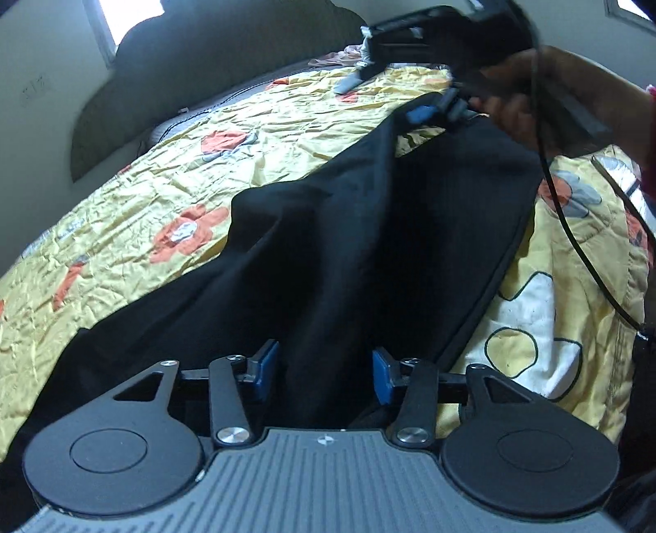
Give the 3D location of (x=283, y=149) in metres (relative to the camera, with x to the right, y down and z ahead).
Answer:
(-0.056, -0.172, 0.392)

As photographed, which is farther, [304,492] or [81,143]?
[81,143]

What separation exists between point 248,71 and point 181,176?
1297 millimetres

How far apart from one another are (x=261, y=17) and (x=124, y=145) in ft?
3.250

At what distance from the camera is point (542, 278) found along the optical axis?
15.2 cm

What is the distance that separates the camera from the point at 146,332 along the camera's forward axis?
188mm

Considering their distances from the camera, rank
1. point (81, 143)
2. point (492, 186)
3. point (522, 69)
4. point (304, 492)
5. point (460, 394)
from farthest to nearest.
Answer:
1. point (81, 143)
2. point (492, 186)
3. point (522, 69)
4. point (460, 394)
5. point (304, 492)

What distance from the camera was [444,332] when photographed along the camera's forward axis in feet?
0.502

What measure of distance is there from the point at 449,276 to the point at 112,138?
4.849 feet

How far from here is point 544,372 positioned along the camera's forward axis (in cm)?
11.6

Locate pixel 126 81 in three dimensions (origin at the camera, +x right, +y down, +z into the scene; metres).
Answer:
(-0.886, -0.866, 0.950)

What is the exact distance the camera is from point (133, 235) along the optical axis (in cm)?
33.1

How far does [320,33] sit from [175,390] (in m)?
2.050

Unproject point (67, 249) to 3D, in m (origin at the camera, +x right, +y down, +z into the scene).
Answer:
(-0.436, -0.043, 0.381)

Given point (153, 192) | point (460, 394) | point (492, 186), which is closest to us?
point (460, 394)

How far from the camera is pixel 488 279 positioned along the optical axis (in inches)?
6.57

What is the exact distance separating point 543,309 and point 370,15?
2426 millimetres

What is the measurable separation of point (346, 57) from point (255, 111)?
749 millimetres

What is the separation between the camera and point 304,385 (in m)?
0.143

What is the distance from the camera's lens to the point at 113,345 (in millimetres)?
183

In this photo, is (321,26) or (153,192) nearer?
(153,192)

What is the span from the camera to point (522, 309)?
0.483ft

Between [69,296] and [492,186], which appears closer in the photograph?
[492,186]
